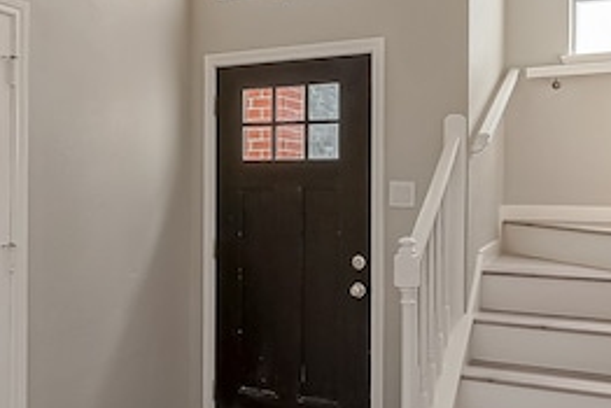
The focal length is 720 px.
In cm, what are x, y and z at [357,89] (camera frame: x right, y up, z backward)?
(24, 59, -373)

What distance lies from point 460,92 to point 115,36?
1.68 metres

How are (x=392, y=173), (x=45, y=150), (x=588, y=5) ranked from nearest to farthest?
(x=45, y=150), (x=392, y=173), (x=588, y=5)

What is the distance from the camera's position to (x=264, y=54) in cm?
387

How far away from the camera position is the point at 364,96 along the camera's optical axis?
12.2ft

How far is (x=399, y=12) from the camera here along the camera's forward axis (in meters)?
3.66

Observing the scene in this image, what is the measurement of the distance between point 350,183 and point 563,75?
4.90ft

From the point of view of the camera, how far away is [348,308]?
3748 mm

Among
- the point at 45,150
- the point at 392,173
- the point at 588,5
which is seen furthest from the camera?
the point at 588,5

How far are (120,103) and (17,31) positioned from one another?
0.74 meters

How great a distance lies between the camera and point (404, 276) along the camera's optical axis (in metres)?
2.76

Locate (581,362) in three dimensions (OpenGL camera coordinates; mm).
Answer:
(1114, -655, -3231)

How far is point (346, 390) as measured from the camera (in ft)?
12.3

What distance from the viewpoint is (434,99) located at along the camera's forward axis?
3.61m

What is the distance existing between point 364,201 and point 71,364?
1648mm

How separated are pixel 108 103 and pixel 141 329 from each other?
3.84 feet

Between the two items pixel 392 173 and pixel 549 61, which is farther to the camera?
pixel 549 61

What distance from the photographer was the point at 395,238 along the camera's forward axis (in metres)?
3.65

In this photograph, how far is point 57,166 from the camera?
118 inches

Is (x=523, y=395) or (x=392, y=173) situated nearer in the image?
(x=523, y=395)

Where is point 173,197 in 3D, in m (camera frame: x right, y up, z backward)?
(-0.74, 0.04, -3.86)

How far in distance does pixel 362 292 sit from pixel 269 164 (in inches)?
33.0

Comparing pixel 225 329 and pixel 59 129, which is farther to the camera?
pixel 225 329
